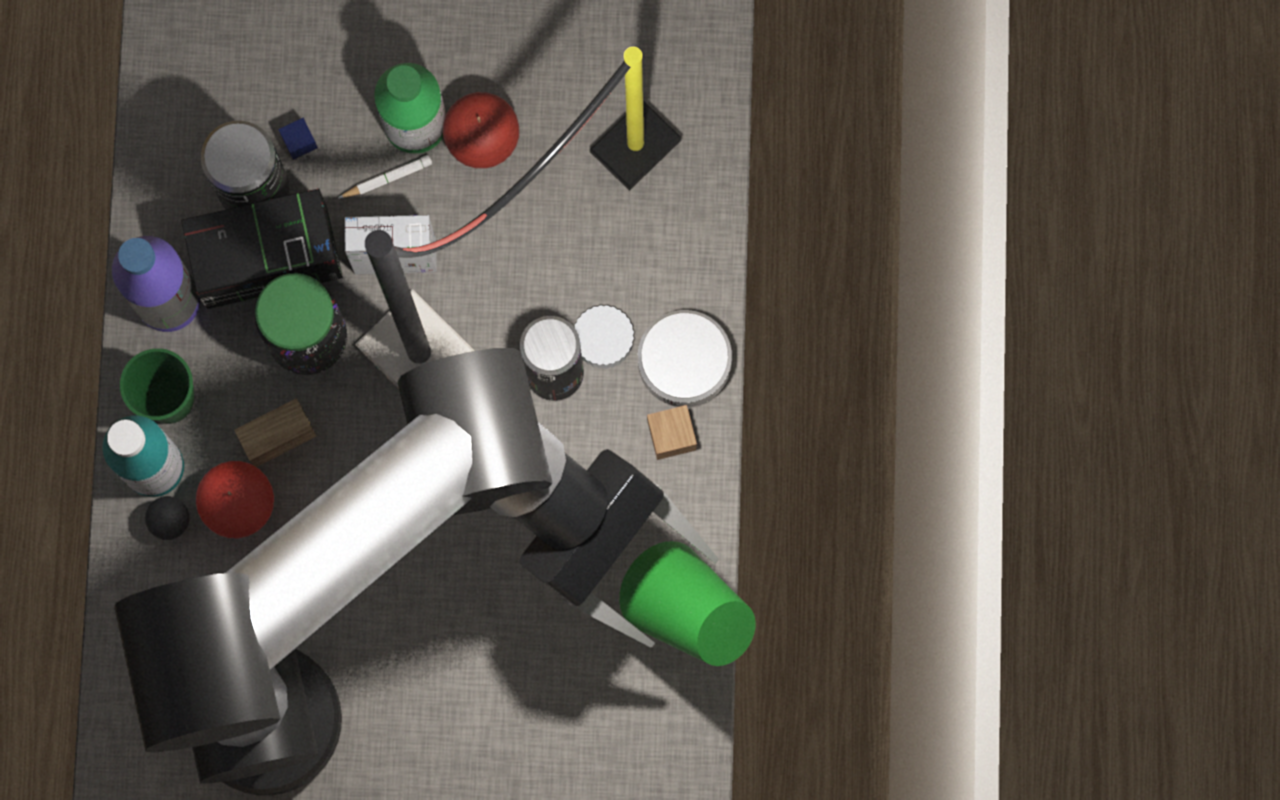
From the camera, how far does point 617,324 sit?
2.972 metres

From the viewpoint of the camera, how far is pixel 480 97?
2.974 metres

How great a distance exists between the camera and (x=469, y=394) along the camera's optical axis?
2.590m

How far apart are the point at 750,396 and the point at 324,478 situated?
103.4 centimetres

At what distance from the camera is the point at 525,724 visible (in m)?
2.928

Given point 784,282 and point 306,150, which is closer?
point 306,150

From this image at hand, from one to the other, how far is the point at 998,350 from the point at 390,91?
1.908 feet

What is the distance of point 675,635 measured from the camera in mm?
2800

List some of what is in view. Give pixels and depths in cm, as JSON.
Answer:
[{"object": "bottle", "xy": [155, 283], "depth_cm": 284.9}, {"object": "jar", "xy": [301, 324], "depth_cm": 287.6}]

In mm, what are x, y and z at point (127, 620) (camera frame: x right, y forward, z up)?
(-378, 2414, -163)

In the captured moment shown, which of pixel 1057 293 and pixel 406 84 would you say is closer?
pixel 406 84

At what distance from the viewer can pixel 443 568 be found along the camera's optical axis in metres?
2.954

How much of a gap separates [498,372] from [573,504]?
0.142m

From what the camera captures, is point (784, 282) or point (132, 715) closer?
point (132, 715)

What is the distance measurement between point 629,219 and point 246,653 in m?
0.751

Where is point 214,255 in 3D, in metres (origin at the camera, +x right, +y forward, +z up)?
(-0.381, 2.930, 0.129)

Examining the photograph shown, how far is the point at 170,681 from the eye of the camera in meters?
2.388

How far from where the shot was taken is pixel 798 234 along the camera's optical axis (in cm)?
394.7
